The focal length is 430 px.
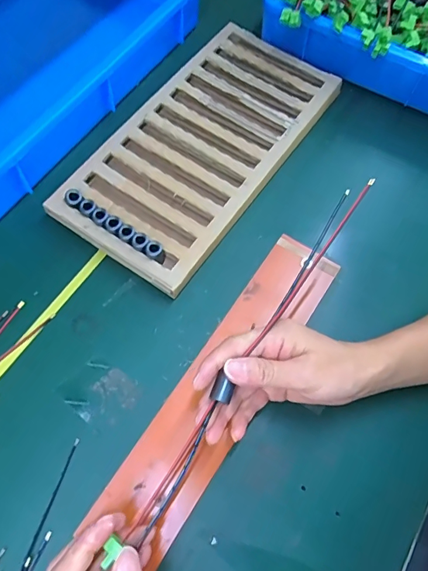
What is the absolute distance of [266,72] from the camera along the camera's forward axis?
1.787 feet

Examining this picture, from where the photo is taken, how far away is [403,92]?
526mm

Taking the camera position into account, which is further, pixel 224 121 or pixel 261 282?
pixel 224 121

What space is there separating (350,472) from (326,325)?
0.14m

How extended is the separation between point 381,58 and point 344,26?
0.184 feet

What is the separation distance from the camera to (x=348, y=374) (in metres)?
0.34

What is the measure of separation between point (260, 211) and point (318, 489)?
0.28 metres

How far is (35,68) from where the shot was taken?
22.07 inches

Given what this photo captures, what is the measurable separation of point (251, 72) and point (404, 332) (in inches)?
14.61

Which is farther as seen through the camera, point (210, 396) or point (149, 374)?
point (149, 374)

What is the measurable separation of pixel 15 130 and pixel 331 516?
1.772 ft

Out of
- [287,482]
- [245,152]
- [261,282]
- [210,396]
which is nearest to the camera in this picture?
[210,396]

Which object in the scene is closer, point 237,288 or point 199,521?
point 199,521

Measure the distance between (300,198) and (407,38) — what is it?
21.3 cm

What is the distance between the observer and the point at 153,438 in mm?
398

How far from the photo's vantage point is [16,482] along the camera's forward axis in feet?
1.23

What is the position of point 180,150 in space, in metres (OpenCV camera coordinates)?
(-0.039, -0.156, 0.498)

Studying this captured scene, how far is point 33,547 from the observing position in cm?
35.6

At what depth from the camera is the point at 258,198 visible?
18.99 inches

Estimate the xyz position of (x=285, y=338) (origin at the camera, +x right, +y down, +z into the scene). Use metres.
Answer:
(0.057, 0.043, 0.349)

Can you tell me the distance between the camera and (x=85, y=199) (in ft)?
1.50

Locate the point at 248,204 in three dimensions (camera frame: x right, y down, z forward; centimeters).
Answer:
(3.8, -8.9, 47.5)

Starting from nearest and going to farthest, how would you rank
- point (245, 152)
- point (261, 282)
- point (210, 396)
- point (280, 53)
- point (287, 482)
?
1. point (210, 396)
2. point (287, 482)
3. point (261, 282)
4. point (245, 152)
5. point (280, 53)
